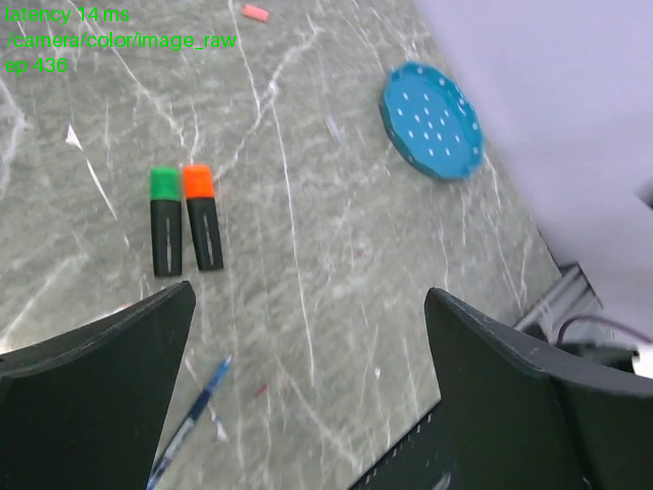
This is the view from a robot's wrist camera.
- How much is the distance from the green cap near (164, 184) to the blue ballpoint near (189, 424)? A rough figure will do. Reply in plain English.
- Straight line: 215 millimeters.
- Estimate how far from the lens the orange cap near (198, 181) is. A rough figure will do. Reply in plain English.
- Roughly 392 millimeters.
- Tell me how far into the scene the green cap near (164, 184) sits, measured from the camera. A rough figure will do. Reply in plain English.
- 374 millimeters from the camera.
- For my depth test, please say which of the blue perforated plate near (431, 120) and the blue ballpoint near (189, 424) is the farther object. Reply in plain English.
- The farther one is the blue perforated plate.
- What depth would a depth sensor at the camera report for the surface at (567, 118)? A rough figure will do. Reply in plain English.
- Its depth is about 637 millimeters.
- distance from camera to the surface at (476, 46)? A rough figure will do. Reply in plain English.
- Maybe 698 millimeters.
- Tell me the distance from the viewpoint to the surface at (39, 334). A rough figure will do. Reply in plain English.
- 308 millimeters.
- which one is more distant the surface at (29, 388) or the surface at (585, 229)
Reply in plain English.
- My answer is the surface at (585, 229).
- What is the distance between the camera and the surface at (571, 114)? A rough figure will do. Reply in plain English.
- It's 630 millimeters away.
